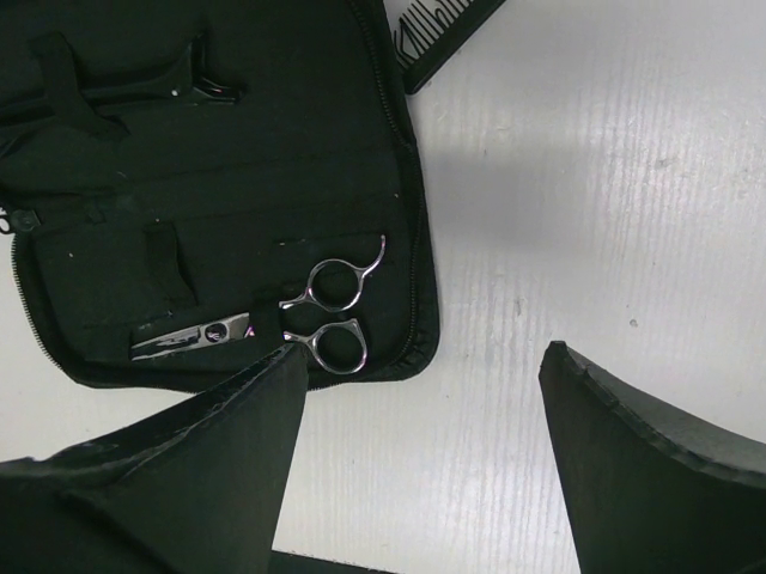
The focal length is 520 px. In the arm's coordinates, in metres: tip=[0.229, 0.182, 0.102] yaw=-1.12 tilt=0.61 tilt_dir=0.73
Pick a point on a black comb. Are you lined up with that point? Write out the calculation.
Black comb: pixel (448, 26)
Going straight down, the gripper lands at: (460, 272)
Offset right in the image ≈ -0.005 m
Offset up in the image ≈ 0.101 m
Image right, in the arm's axes = (cos(yaw), sin(yaw)) = (cos(-1.12), sin(-1.12)) = (0.436, -0.900)
Image up, in the arm's axes = (-sin(yaw), cos(yaw)) = (0.900, 0.436)
Move = offset right × image right + offset up × image up = -0.005 × (0.436, -0.900) + 0.101 × (0.900, 0.436) = (0.089, 0.049) m
New position = tip + move = (0.229, 0.182) + (0.089, 0.049) = (0.318, 0.231) m
Distance to move = √(0.089² + 0.049²) = 0.102 m
Lined up (within 0.02 m)? 0.102 ≥ 0.02, so no
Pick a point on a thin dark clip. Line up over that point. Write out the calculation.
Thin dark clip: pixel (101, 102)
Going straight down, the gripper lands at: (460, 272)
Offset right in the image ≈ -0.139 m
Offset up in the image ≈ 0.074 m
Image right, in the arm's axes = (cos(yaw), sin(yaw)) = (cos(-1.12), sin(-1.12)) = (0.436, -0.900)
Image up, in the arm's axes = (-sin(yaw), cos(yaw)) = (0.900, 0.436)
Move = offset right × image right + offset up × image up = -0.139 × (0.436, -0.900) + 0.074 × (0.900, 0.436) = (0.006, 0.157) m
New position = tip + move = (0.229, 0.182) + (0.006, 0.157) = (0.235, 0.339) m
Distance to move = √(0.006² + 0.157²) = 0.157 m
Lined up before the move (within 0.02 m)? 0.157 ≥ 0.02, so no
